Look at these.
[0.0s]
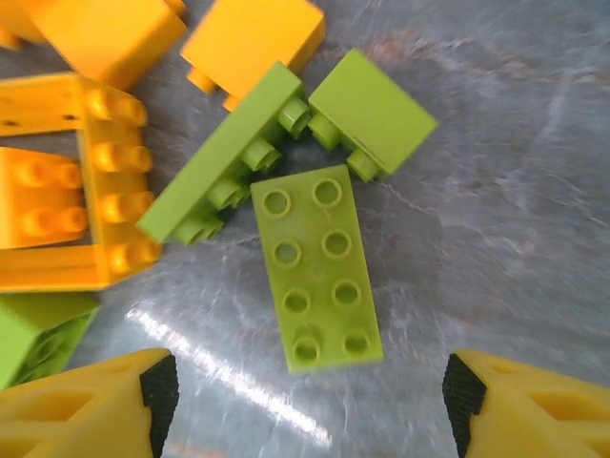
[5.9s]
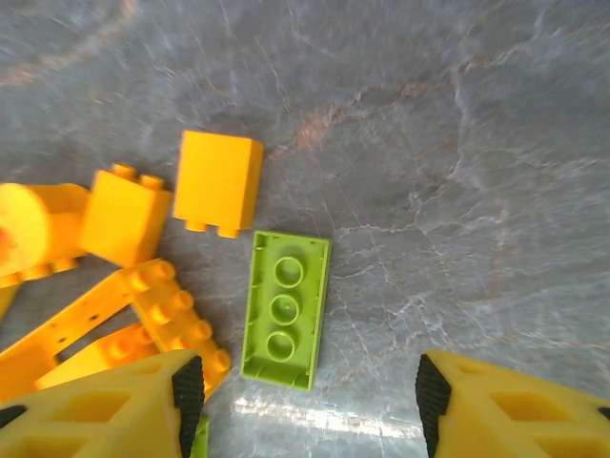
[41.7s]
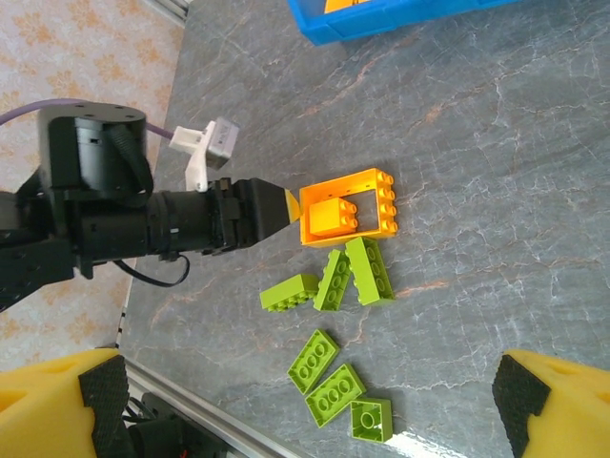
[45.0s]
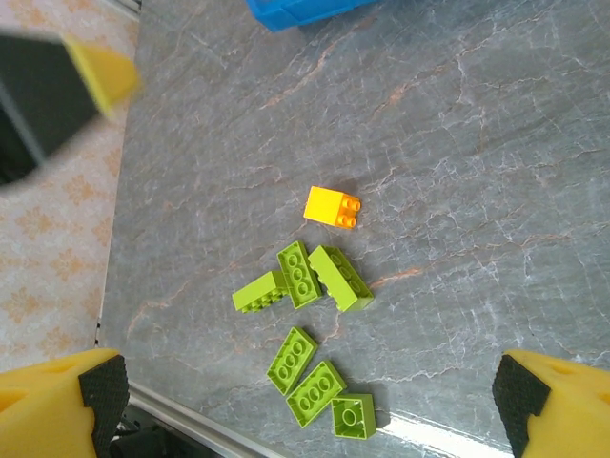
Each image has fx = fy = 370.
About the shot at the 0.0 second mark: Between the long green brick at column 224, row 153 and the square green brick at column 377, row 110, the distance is 0.045 metres.
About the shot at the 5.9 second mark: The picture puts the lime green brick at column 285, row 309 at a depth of 0.162 metres.
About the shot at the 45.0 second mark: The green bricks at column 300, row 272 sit 0.384 metres from the camera.
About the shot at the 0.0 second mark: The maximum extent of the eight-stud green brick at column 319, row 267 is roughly 0.063 metres.
